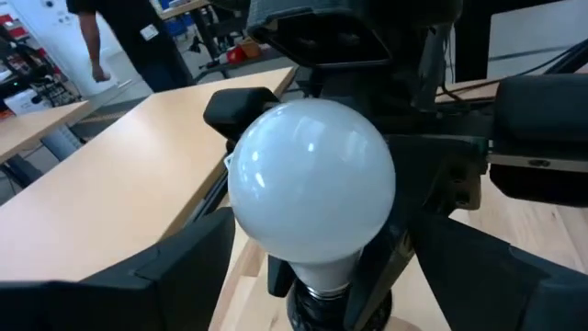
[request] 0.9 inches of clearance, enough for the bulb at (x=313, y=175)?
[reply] no
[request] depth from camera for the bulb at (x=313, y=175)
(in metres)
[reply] approximately 0.083 metres
